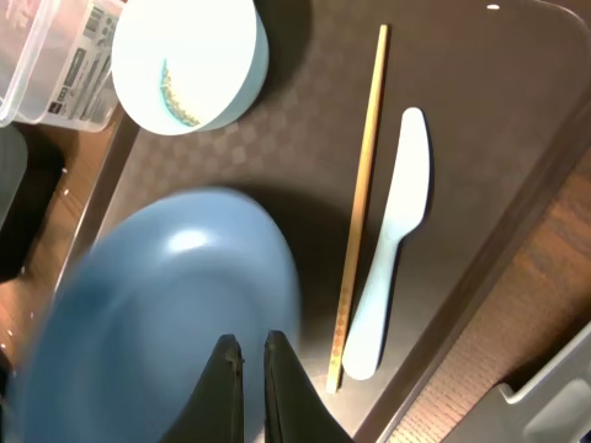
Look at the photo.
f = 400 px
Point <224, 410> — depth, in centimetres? 6.5 centimetres
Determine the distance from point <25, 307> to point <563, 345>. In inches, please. 18.5 inches
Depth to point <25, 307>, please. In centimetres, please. 40.4 centimetres
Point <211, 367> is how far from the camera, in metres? 0.079 metres
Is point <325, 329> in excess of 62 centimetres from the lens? no
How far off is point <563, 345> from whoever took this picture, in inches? 9.0 inches
